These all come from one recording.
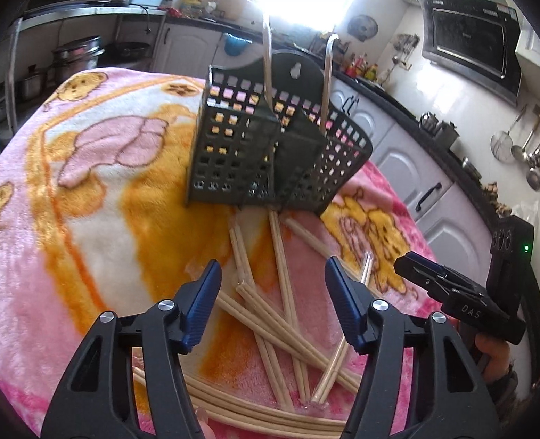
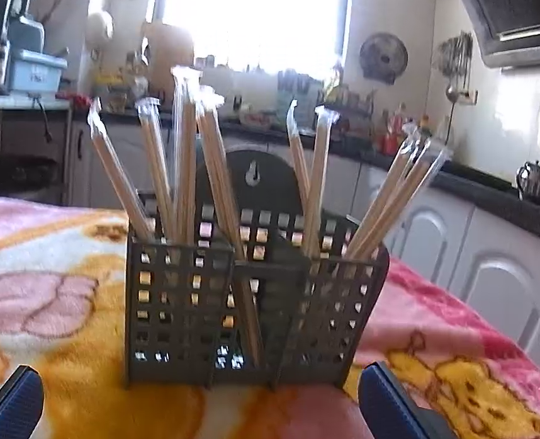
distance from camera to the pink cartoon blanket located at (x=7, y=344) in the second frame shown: 23.3 centimeters
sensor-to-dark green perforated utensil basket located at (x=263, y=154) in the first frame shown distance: 17.9 centimeters
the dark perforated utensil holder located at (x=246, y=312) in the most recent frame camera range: 24.9 centimeters
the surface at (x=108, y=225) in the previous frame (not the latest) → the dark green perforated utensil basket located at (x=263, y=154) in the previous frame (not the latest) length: 15.2 centimeters
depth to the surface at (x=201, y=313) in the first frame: 8.2 centimeters
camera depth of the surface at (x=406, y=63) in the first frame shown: 115.5 centimeters
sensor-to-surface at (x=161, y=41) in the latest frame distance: 191.9 centimeters
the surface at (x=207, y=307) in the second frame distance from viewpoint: 23.7 centimeters
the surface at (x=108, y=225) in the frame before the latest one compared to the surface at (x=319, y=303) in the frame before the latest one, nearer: The surface at (x=108, y=225) in the frame before the latest one
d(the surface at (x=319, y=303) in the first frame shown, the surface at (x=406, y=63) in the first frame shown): 201.4 centimeters
